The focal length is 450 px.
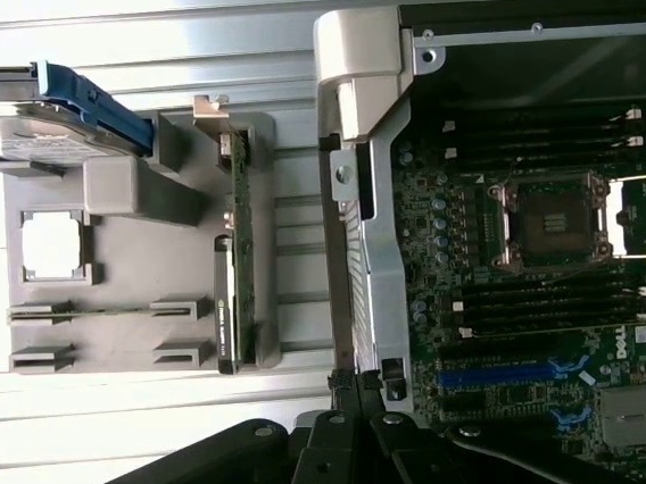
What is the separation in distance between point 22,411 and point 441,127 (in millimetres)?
415

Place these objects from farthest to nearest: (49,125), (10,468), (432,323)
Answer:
(10,468) > (432,323) > (49,125)

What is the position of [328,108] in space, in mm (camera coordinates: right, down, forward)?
(3, -74, 249)

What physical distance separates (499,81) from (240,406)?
312 mm

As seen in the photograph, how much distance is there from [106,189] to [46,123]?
0.051 m

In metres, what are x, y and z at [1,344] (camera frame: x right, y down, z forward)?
(-0.268, 0.086, 0.373)

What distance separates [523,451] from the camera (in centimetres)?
9.1

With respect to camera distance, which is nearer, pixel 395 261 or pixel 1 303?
pixel 395 261

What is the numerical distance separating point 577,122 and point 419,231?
151 millimetres

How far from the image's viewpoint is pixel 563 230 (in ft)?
1.143

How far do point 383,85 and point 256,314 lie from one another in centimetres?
22.1

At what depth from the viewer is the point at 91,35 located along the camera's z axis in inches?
14.66

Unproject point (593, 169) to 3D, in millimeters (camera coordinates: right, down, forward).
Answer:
(214, -57, 349)

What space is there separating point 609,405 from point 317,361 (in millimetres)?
235

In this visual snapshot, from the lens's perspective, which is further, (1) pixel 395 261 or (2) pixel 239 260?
(2) pixel 239 260

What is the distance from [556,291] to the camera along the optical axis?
348 millimetres

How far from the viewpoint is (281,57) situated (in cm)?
37.1

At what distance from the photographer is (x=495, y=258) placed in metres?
0.349

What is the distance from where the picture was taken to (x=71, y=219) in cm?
34.9

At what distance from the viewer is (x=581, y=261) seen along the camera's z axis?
13.71 inches

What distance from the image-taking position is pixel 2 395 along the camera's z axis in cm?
37.3

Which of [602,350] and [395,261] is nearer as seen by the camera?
[395,261]

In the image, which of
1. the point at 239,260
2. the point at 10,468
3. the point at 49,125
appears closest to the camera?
the point at 49,125
